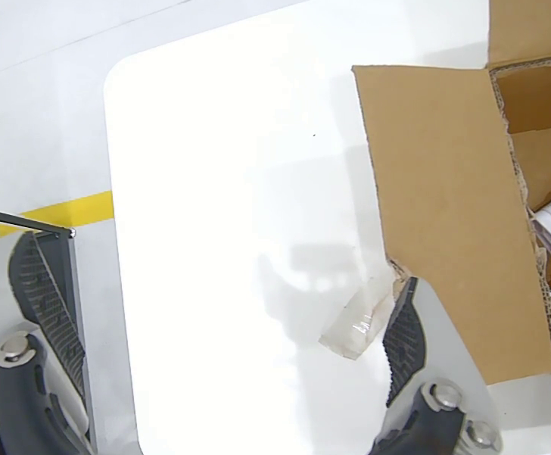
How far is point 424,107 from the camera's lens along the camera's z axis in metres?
0.290

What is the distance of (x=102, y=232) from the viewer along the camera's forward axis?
113.9cm

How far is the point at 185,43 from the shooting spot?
1.705ft

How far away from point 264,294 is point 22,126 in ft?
4.253

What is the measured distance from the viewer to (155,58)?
1.708ft

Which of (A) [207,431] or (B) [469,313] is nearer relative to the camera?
(B) [469,313]

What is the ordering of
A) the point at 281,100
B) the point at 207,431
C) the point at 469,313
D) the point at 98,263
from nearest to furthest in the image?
1. the point at 469,313
2. the point at 207,431
3. the point at 281,100
4. the point at 98,263

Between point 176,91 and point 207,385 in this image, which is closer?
point 207,385

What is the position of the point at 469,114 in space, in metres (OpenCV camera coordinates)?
(0.145, -0.085, 0.303)

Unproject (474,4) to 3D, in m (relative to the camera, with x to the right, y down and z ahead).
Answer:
(0.245, -0.276, 0.496)

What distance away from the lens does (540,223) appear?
41.9cm

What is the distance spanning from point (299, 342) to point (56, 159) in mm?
1161

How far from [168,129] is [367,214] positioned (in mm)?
289

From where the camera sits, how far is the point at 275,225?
1.537 feet

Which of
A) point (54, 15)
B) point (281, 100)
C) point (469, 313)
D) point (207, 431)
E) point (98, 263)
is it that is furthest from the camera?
point (54, 15)

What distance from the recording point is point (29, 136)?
3.982 feet

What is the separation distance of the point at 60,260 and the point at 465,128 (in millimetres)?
1141

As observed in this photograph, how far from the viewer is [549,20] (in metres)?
0.287

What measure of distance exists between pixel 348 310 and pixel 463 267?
0.639ft

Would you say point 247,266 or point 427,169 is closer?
point 427,169

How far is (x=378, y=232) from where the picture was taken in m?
0.458

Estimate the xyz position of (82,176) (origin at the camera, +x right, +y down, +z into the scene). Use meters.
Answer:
(-0.658, -0.180, 1.164)

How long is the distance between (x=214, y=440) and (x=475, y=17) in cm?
61.6
